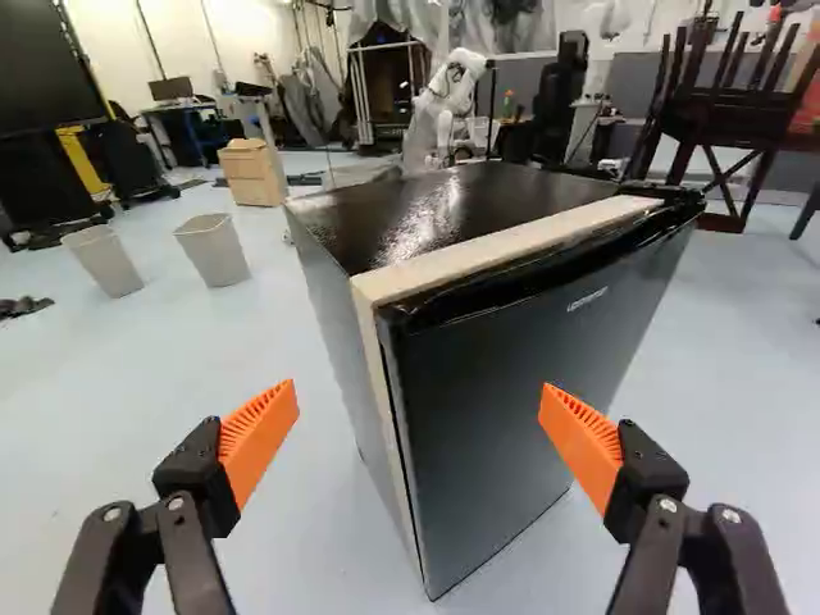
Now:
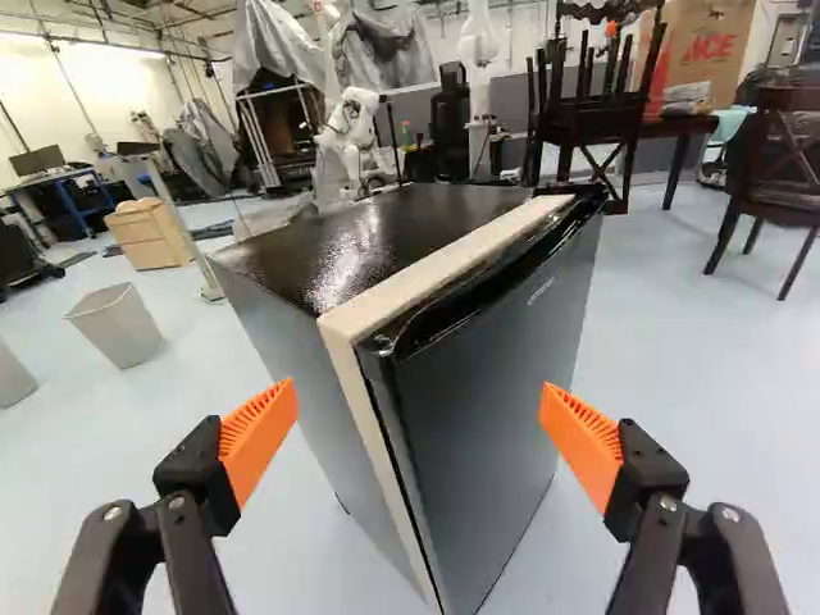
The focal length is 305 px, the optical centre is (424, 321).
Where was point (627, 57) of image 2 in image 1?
[787, 50]
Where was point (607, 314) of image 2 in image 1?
[683, 342]
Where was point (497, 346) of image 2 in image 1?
[524, 344]
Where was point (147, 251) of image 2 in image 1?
[248, 188]
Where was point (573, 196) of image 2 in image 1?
[661, 202]
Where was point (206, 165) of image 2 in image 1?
[311, 115]
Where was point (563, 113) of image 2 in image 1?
[692, 104]
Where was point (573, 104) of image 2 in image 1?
[708, 95]
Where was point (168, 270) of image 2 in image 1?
[261, 209]
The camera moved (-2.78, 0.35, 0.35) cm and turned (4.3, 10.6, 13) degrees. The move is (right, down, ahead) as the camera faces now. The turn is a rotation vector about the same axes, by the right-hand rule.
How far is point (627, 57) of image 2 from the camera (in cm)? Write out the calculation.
Match in image 1: (787, 50)
Lens distortion: too large to triangulate
Depth ≈ 172.5 cm
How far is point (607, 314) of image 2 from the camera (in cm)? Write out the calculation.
Match in image 1: (683, 342)
Lens distortion: small
Without the rotation = (683, 342) rotated by (-4.3, -10.6, -13) degrees = (600, 315)
Shift in x = 600 − 607 = -7 px, too small to triangulate
Depth ≈ 148.6 cm
